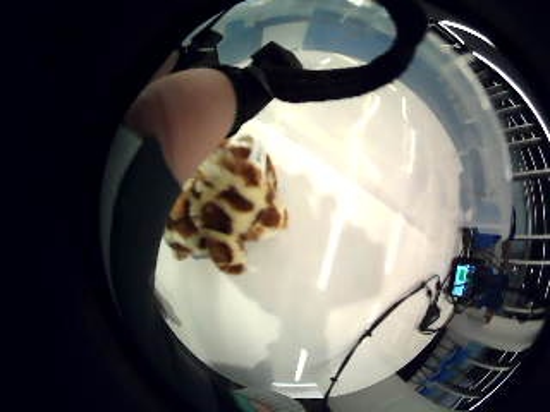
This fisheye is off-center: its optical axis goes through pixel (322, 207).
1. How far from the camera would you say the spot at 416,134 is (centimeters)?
It's roughly 28.2 centimeters from the lens.
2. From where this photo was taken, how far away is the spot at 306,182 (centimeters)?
It's 18.0 centimeters away.
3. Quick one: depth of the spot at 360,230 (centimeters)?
It's about 19.7 centimeters away.
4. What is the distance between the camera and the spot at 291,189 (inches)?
It's 6.8 inches away.
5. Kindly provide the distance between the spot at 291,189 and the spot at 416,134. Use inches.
Best guess: 13.8 inches.
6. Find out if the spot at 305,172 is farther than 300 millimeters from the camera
No.
